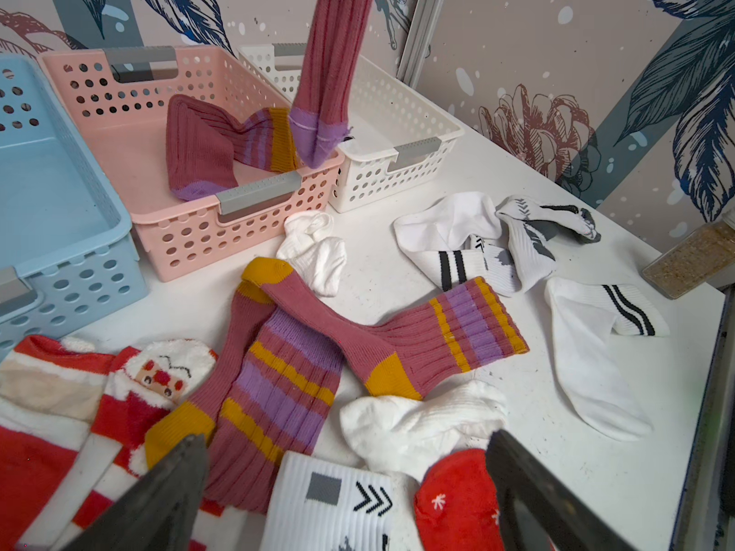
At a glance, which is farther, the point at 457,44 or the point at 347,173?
the point at 457,44

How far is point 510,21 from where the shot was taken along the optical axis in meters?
0.61

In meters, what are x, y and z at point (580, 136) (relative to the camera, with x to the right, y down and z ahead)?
(0.394, -0.244, 0.607)

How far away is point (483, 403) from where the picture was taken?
25.1 centimetres

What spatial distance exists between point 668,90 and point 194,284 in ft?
2.37

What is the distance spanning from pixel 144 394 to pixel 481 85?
784 millimetres

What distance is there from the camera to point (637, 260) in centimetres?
50.2

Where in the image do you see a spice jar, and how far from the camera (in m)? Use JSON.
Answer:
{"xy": [706, 253], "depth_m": 0.416}

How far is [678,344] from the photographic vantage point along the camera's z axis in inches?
16.00

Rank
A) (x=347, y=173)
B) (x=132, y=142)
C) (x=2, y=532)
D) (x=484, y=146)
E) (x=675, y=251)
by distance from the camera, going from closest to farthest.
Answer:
(x=2, y=532) → (x=347, y=173) → (x=132, y=142) → (x=675, y=251) → (x=484, y=146)

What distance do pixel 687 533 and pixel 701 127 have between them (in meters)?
0.53

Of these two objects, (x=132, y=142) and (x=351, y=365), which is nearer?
(x=351, y=365)

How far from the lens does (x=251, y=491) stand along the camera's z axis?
0.19 m

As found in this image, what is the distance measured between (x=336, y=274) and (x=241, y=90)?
31.6 cm

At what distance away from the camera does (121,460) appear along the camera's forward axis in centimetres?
19.1

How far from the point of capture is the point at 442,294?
0.36 meters

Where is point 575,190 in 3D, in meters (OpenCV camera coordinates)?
(0.410, -0.158, 0.649)

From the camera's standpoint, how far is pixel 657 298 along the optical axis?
0.46 meters
